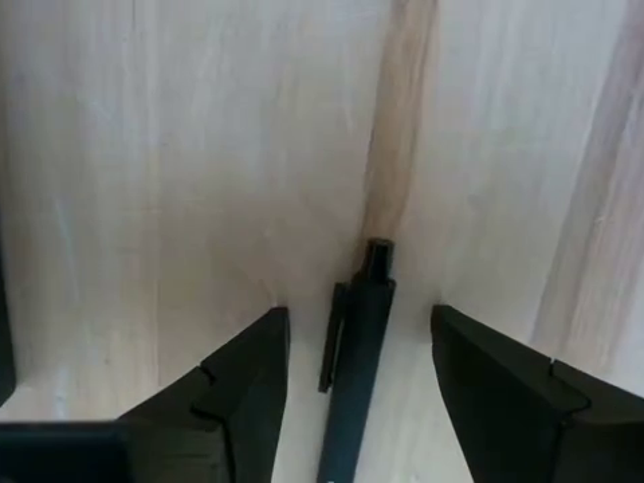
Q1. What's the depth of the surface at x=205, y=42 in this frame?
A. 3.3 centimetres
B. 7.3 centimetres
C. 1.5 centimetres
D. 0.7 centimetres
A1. B

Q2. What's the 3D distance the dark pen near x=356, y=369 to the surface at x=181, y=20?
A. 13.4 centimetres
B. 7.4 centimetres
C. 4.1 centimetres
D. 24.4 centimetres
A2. B

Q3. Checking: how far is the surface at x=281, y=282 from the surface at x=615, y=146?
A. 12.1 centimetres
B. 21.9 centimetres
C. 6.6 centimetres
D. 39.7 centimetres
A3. C

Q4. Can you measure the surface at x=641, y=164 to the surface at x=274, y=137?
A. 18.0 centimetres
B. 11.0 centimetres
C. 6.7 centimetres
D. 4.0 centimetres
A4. C

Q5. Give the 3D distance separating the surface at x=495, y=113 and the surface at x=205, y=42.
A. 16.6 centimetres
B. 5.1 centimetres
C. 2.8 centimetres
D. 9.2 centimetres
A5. B

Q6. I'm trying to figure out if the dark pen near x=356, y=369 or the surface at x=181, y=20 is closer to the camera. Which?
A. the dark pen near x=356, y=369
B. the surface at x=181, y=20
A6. B

